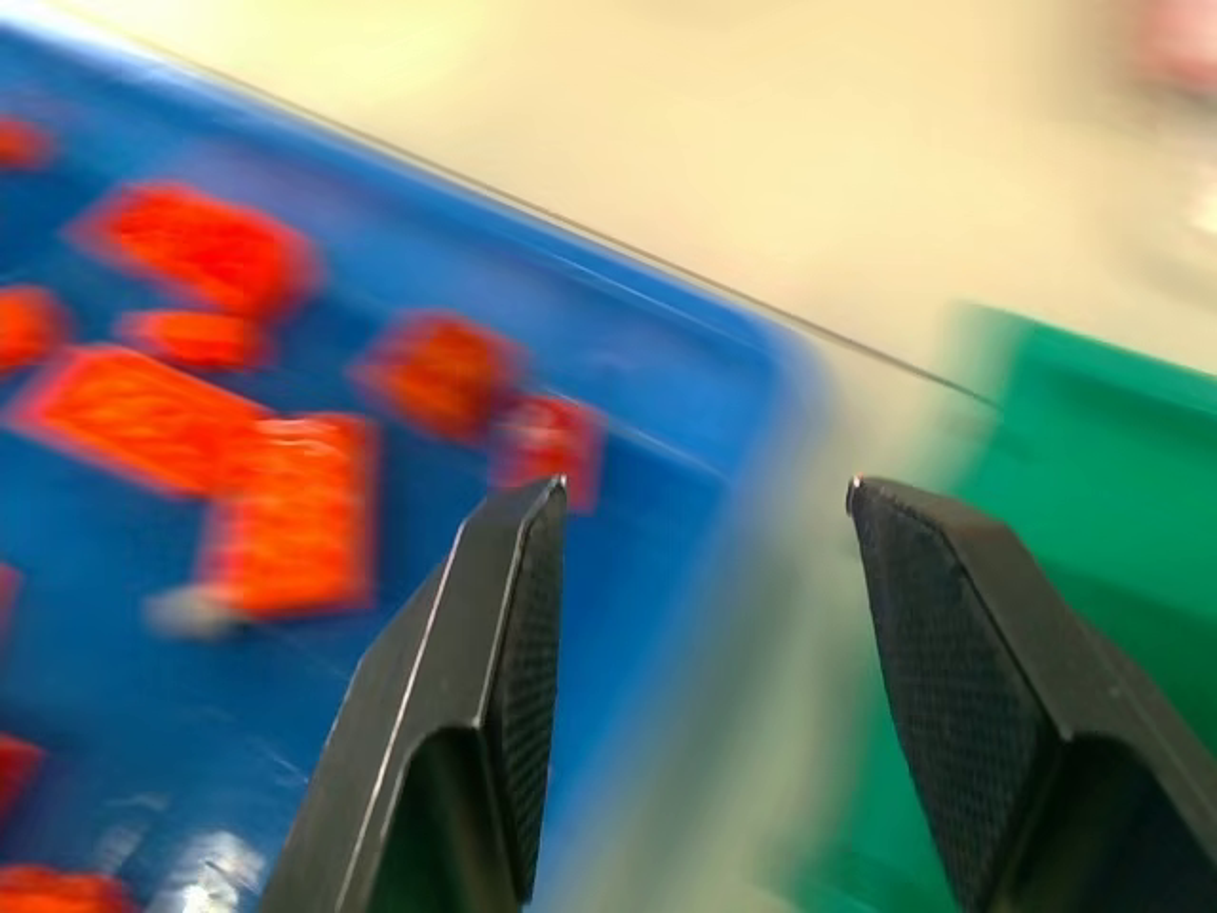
width check, the orange block at [111, 407] vs 8 cm: is it wider
True or false?
=> false
